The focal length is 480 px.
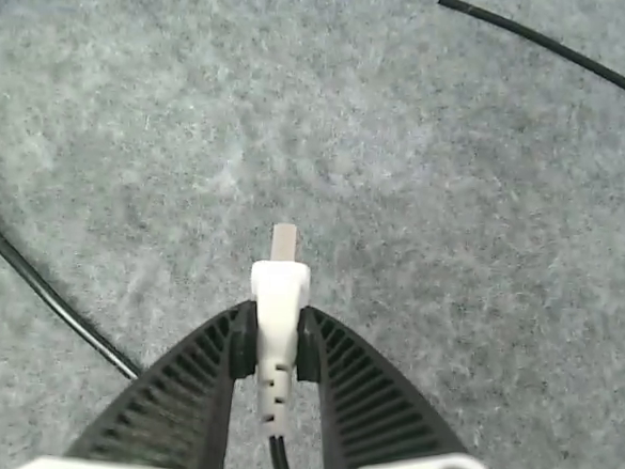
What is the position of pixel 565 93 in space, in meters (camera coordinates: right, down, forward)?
(0.118, -0.065, 0.225)

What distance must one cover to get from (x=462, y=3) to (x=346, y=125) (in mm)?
80

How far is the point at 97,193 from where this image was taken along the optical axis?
193 mm

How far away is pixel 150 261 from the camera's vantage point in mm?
192

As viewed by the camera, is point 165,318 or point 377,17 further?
point 377,17

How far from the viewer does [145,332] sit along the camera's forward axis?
0.189 metres

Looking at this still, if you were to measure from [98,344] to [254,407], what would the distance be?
6.5cm

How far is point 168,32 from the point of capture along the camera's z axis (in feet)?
0.678

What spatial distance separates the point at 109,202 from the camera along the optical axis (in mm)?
193

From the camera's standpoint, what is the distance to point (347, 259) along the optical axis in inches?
7.95

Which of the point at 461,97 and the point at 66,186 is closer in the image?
the point at 66,186

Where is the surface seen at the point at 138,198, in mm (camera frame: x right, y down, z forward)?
(-70, -15, 195)

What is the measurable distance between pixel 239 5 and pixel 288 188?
0.274 feet

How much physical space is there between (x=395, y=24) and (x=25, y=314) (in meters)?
0.197

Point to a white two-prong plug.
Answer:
(279,290)

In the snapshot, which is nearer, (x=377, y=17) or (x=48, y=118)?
(x=48, y=118)

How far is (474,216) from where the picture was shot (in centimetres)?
21.1

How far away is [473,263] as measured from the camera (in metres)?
0.208
